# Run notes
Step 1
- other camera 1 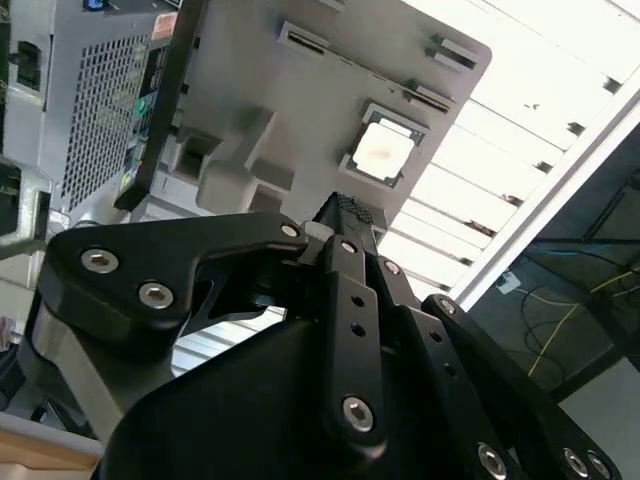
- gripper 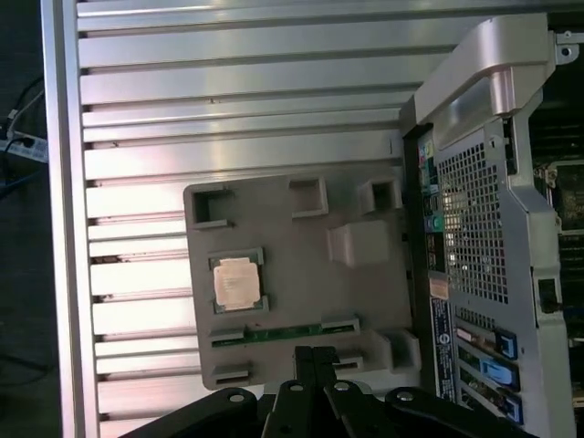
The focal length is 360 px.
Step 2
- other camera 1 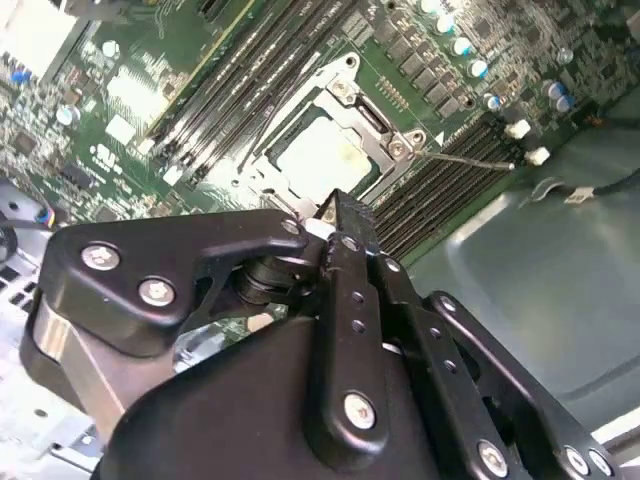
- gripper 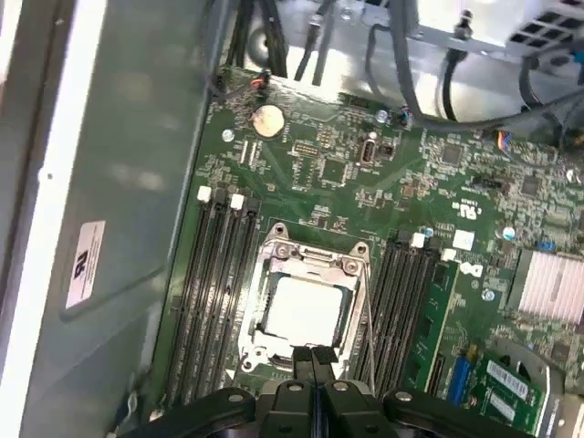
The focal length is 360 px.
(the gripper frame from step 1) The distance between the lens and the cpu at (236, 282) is 35cm.
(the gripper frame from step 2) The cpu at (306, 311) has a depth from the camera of 24cm.
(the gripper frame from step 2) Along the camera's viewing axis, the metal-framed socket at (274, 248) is 24cm out.
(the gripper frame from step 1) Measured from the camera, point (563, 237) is 36cm away.
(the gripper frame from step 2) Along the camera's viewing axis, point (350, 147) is 24cm out.
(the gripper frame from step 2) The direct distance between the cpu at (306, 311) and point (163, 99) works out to 15cm.
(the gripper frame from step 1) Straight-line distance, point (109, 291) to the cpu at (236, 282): 13cm.
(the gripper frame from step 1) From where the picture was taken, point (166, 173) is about 37cm away.
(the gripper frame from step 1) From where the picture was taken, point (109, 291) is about 36cm away.
